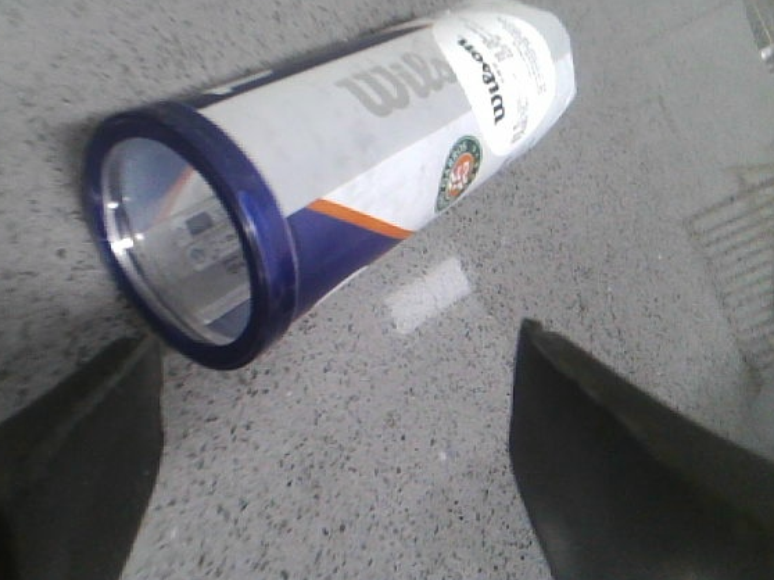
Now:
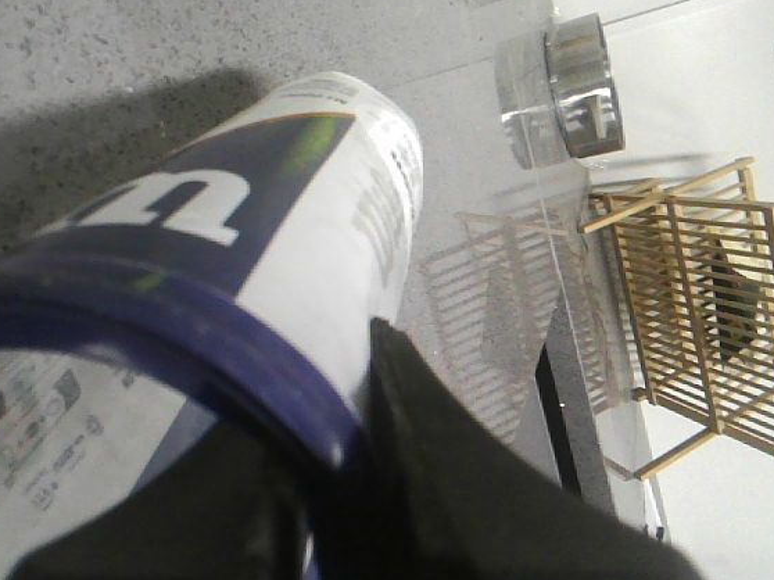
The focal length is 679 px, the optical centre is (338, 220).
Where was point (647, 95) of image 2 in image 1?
out of view
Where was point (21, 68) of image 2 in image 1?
[275, 32]
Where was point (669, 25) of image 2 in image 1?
out of view
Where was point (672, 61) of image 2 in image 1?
out of view
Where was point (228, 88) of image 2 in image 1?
hidden
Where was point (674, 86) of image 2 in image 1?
out of view
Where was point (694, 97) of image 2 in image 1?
out of view
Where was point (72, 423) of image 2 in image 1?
hidden
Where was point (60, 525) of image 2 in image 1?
hidden
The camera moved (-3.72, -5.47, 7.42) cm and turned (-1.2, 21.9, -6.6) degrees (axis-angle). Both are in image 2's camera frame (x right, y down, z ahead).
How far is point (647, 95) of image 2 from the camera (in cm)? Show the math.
Match in image 1: out of view, so can't triangulate
Depth by eye ≈ 122.4 cm
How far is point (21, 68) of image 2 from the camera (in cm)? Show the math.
Match in image 1: (275, 32)
Lens distortion: small
Without the rotation = (275, 32) rotated by (1.2, -21.9, 6.6) degrees = (16, -29)
Disparity in y = -29 − 68 = -97 px
Pixels from centre = -29 − 220 = -249 px
Depth = (focal length × move down − pixels from centre × move ahead) ÷ disparity = (679 × (-5.47) − (-249) × 7.42) ÷ (-97) = (-3714.13 − (-1847.58)) ÷ (-97) = -1866.55 ÷ (-97) = 19.2 cm
